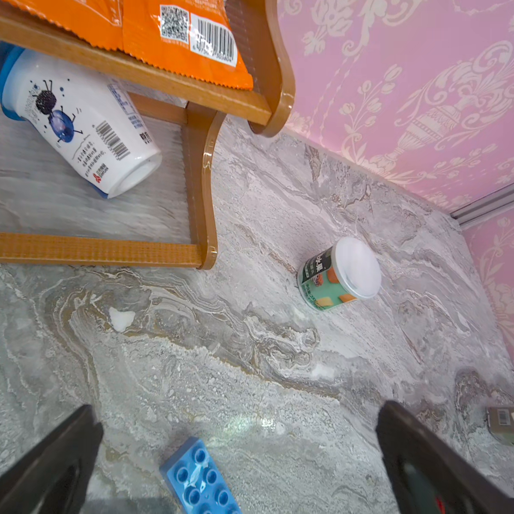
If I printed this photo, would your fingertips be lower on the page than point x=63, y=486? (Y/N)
N

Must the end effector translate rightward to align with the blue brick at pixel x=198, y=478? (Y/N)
N

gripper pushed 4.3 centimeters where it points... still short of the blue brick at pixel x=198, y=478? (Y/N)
Y

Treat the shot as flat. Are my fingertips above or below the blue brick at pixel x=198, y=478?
above

